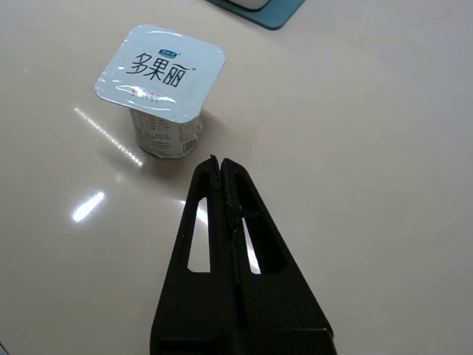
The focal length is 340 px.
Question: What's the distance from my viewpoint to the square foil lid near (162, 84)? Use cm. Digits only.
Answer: 20.8

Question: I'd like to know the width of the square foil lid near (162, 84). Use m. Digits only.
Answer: 0.064

